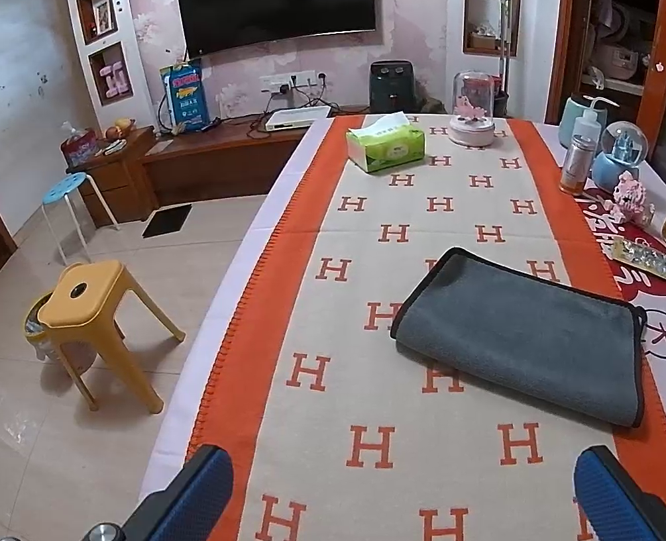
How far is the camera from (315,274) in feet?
1.889

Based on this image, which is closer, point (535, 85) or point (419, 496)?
point (419, 496)

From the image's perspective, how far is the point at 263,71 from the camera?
7.199 feet

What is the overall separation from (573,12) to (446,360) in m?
1.624

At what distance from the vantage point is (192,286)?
5.854 feet

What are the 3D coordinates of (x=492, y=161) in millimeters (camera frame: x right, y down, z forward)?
(323, -239, 790)

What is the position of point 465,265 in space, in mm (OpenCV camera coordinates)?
(177, -9, 530)

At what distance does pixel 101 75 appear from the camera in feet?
7.109

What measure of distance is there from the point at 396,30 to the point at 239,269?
191.2 centimetres

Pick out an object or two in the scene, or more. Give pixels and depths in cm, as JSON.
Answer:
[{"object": "yellow stool", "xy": [97, 321], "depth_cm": 108.5}, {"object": "grey towel", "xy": [525, 336], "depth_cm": 42.7}]

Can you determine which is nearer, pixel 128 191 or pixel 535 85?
pixel 535 85

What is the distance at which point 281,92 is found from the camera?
2.255 metres

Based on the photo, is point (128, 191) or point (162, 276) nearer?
point (162, 276)

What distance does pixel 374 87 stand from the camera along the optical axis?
1.944m

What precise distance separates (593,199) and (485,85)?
0.332m

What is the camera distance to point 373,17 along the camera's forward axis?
6.101 feet

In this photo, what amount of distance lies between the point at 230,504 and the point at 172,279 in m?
1.658

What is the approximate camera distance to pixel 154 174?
2287 mm
